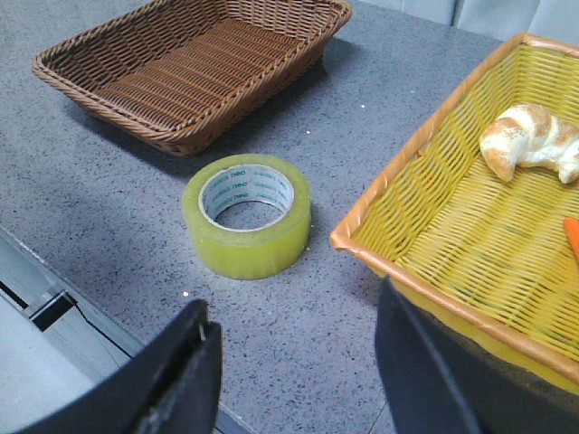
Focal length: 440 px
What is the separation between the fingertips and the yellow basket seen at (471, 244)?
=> 12.3 in
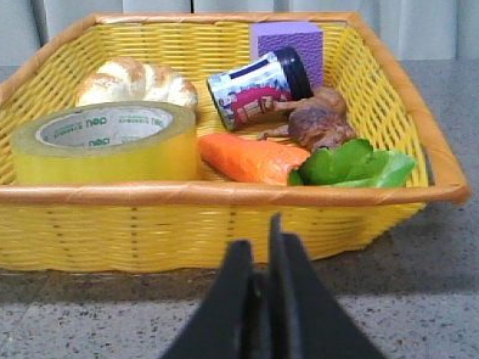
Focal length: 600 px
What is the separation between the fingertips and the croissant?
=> 15.9 in
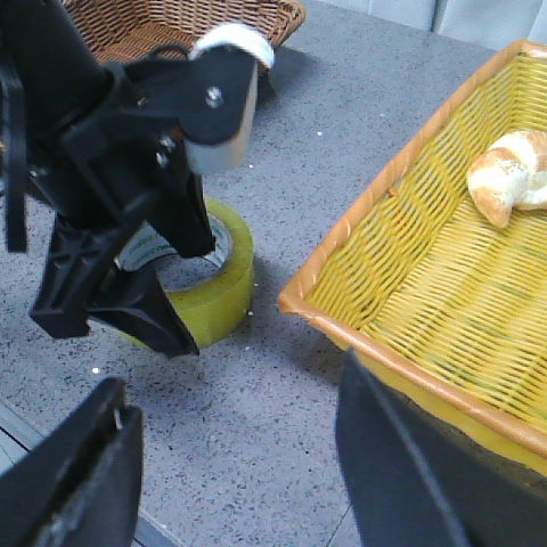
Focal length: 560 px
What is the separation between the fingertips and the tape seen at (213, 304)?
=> 9.3 in
